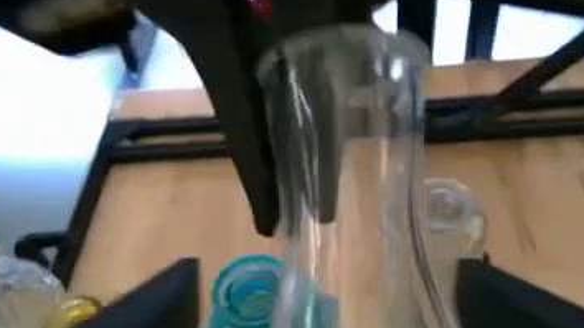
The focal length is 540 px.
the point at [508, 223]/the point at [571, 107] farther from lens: The point at [571, 107].
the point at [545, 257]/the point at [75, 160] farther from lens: The point at [75, 160].
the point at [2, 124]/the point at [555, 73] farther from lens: The point at [2, 124].
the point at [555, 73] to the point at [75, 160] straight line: 183 cm.
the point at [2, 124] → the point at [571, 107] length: 225 cm.
